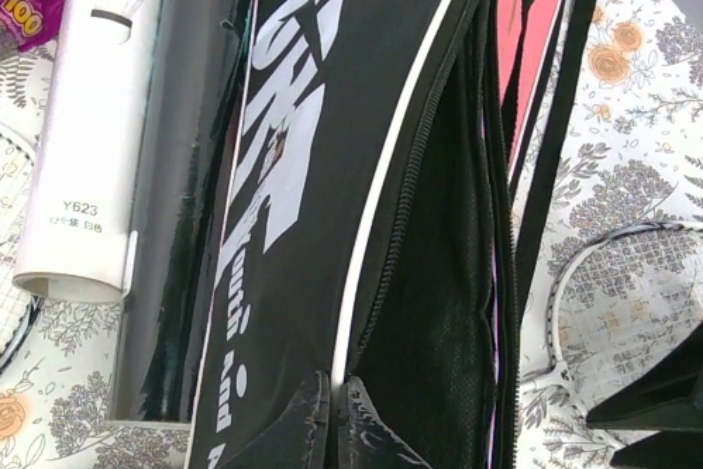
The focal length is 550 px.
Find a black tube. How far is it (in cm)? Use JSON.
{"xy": [195, 82], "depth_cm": 36.8}
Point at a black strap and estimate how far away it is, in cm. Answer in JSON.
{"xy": [571, 75], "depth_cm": 48.6}
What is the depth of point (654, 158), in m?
0.482
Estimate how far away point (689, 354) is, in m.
0.327
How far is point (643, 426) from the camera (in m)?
0.323
